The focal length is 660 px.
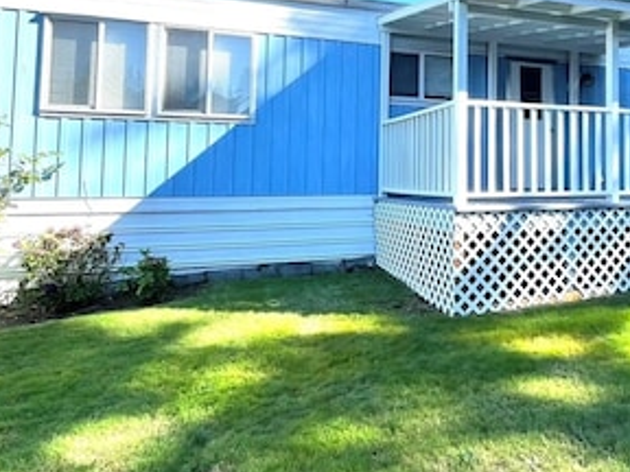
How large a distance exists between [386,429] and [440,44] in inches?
262

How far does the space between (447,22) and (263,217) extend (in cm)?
349

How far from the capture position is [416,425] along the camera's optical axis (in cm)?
401

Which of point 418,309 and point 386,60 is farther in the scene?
point 386,60

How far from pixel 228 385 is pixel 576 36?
668 cm

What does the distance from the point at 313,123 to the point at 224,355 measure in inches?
155

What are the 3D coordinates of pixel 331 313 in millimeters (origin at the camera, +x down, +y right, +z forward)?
(717, 199, 6640)

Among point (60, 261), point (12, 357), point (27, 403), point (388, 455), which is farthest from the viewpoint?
point (60, 261)

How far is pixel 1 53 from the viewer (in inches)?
297

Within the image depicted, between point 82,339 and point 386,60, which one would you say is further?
point 386,60

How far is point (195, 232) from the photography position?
8.36 meters

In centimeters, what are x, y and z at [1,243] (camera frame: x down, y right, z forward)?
(1, -322, 770)

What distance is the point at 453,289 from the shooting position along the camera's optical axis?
6.41 m

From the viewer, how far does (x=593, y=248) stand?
686 cm

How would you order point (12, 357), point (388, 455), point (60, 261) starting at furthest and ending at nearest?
point (60, 261), point (12, 357), point (388, 455)

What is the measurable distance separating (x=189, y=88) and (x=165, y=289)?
236cm

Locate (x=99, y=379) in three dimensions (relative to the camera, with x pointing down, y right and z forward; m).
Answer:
(0.97, -1.48, 5.22)

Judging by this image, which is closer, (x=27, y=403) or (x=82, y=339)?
(x=27, y=403)

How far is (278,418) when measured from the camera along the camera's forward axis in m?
4.32

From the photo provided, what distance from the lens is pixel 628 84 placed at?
10.1 m

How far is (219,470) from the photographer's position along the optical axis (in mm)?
3728

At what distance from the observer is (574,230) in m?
6.77

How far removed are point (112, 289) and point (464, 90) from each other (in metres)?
4.42
